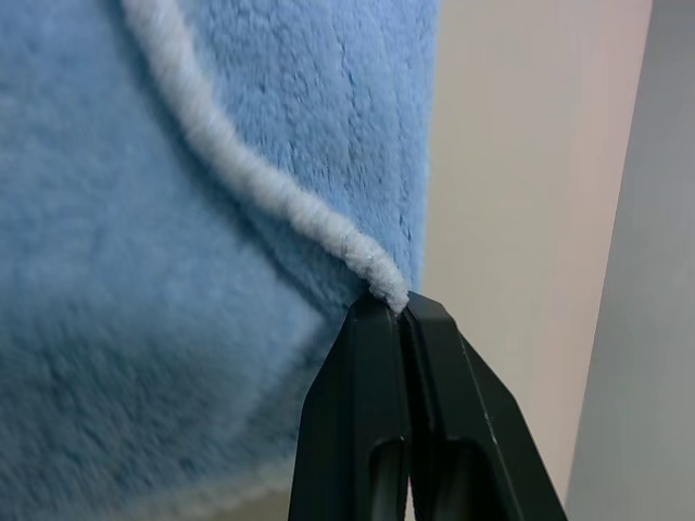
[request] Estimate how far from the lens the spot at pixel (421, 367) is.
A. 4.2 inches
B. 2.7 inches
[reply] B
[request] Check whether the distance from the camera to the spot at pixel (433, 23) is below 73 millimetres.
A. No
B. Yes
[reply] A
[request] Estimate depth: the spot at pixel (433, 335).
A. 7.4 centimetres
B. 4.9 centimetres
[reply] A
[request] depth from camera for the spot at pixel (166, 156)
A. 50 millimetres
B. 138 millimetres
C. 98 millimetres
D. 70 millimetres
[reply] D
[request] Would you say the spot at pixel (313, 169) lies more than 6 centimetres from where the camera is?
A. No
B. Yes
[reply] B
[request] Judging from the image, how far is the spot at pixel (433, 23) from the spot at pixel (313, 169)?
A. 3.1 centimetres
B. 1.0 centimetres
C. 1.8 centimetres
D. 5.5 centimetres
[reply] D
